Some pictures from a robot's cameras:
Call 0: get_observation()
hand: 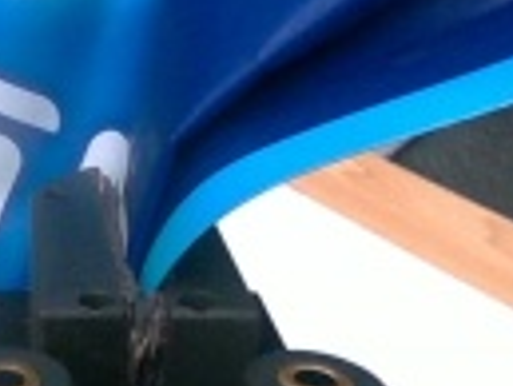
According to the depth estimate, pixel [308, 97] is 3.5 inches from the camera.
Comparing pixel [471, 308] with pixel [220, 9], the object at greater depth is pixel [471, 308].
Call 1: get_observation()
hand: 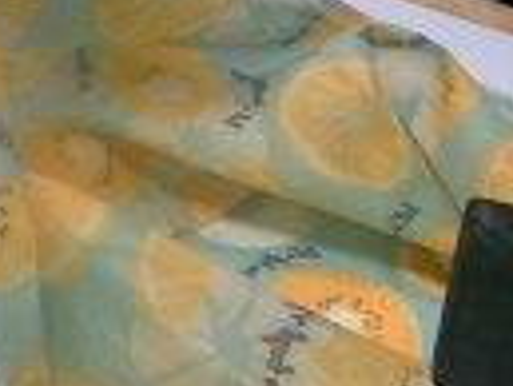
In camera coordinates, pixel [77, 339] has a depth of 6.8 inches.
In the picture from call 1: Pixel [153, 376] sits 6.8 inches from the camera.
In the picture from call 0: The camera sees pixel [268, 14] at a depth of 3.5 inches.
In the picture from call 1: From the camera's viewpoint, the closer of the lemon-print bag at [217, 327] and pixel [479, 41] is the lemon-print bag at [217, 327].
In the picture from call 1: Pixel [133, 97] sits 11.0 inches from the camera.
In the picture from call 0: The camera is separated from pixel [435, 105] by 3.2 inches.
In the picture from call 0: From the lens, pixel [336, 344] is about 14.0 inches away.
